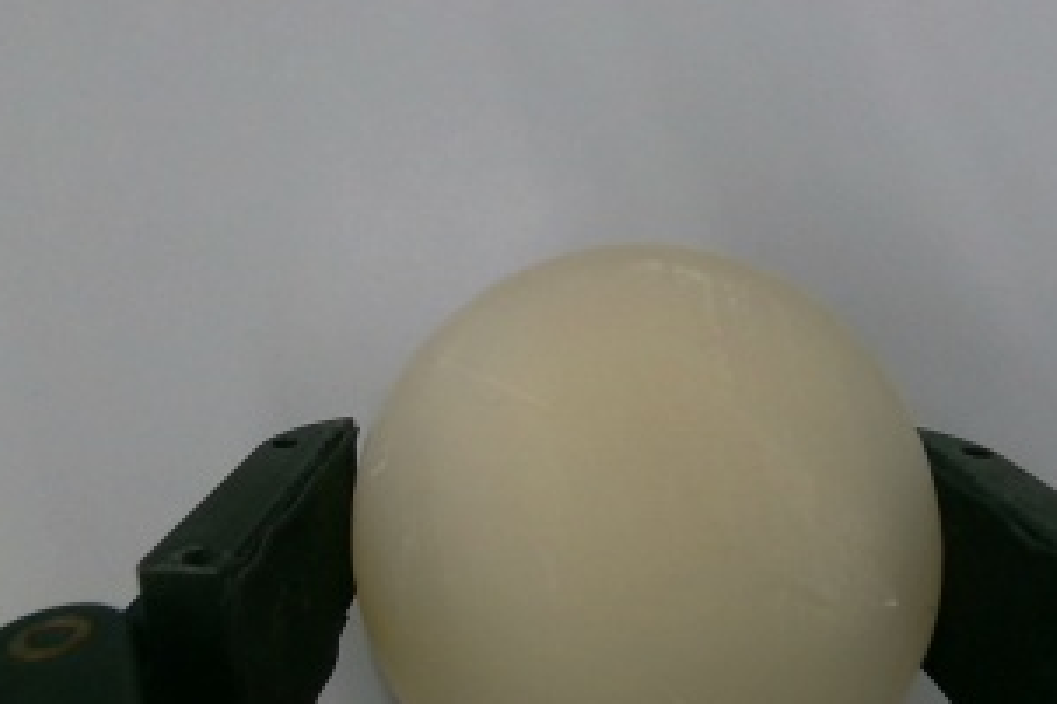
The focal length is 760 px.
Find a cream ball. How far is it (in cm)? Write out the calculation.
Position in the image: (649, 523)
Edges: (355, 537), (939, 537)
Span in the image = 939 - 355 = 584 px
Physical span ~ 6.0 cm
Distance from the camera = focal length * physical span / span in the image = 760 * 6.0 / 584 = 7.8 cm
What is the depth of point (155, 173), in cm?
12.5
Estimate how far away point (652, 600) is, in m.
0.07
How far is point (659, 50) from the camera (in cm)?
12.9
